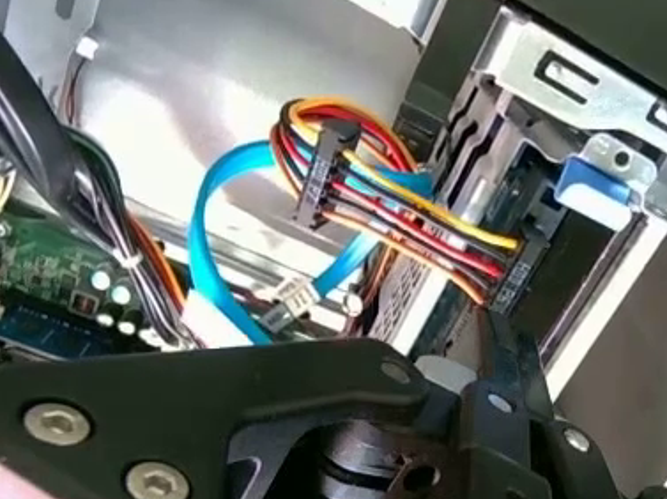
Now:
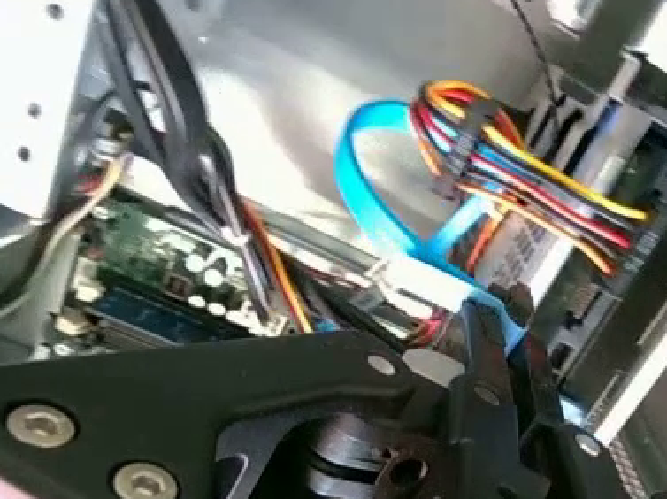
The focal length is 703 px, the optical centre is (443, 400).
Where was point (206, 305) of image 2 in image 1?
[114, 323]
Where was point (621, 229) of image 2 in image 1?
[494, 259]
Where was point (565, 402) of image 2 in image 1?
hidden
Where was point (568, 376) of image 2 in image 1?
hidden
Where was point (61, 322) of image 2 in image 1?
out of view
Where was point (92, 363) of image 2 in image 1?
on the gripper
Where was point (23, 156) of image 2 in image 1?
out of view
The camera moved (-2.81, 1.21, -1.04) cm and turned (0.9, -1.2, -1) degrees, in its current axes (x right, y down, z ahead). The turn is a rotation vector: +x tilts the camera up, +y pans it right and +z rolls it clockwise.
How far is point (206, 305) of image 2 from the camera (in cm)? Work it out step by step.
Same point in image 1: (114, 323)
Lens distortion: small
Corrected for the turn = (114, 323) rotated by (-0.9, 1.2, 1) degrees = (134, 329)
Disparity in x = 134 − 206 = -72 px
Pixels from centre = 134 − 443 = -309 px
Depth = (focal length × move right − pixels from centre × move ahead) ÷ disparity = (703 × (-2.81) − (-309) × (-1.04)) ÷ (-72) = (-1975.43 − 321.36) ÷ (-72) = -2296.79 ÷ (-72) = 31.9 cm
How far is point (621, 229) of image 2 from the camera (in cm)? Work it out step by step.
Same point in image 1: (494, 259)
Lens distortion: small
Corrected for the turn = (494, 259) rotated by (-0.9, 1.2, 1) degrees = (511, 271)
Disparity in x = 511 − 621 = -110 px
Pixels from centre = 511 − 443 = 68 px
Depth = (focal length × move right − pixels from centre × move ahead) ÷ disparity = (703 × (-2.81) − 68 × (-1.04)) ÷ (-110) = (-1975.43 − (-70.72)) ÷ (-110) = -1904.71 ÷ (-110) = 17.3 cm
